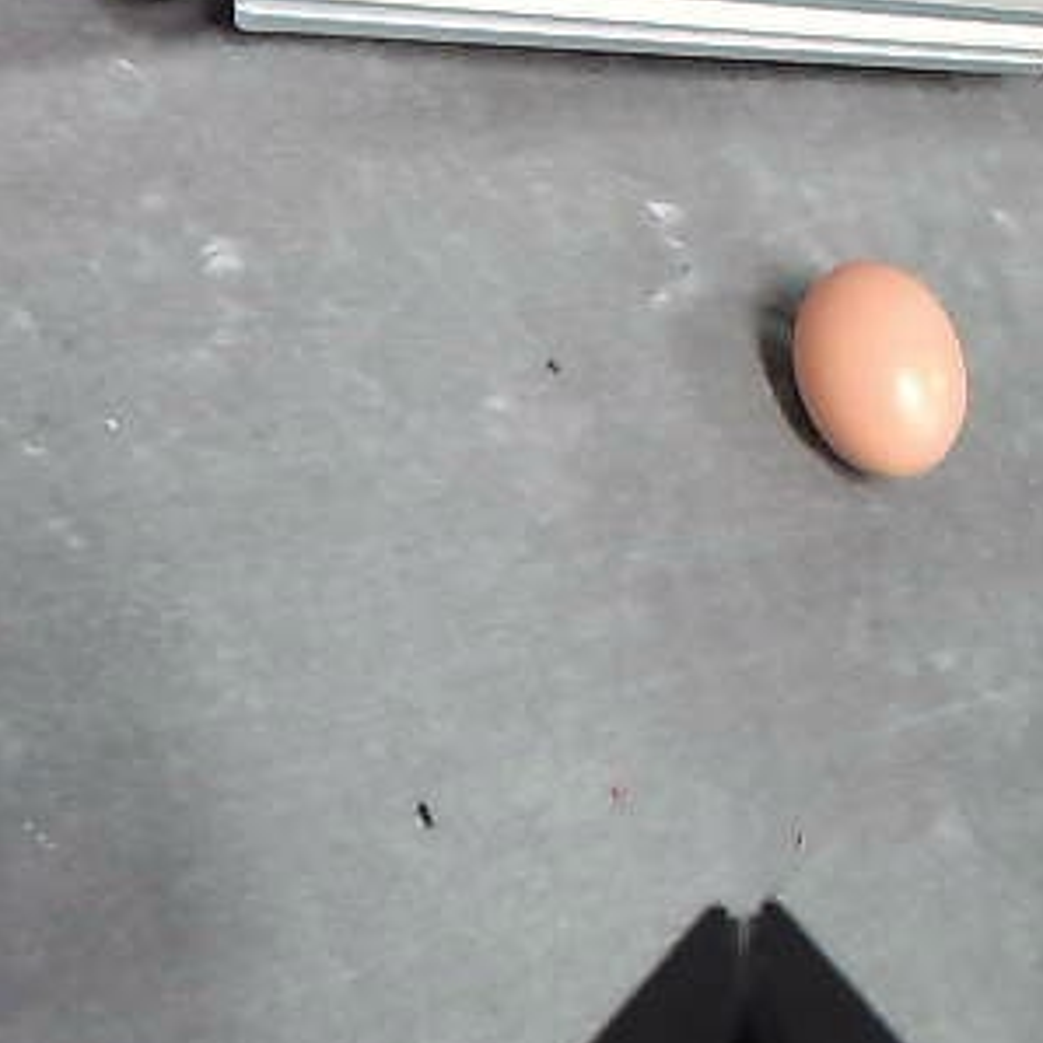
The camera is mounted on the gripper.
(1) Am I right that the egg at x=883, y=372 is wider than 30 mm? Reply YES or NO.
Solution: YES
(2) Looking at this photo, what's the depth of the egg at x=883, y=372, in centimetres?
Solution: 40.1 cm
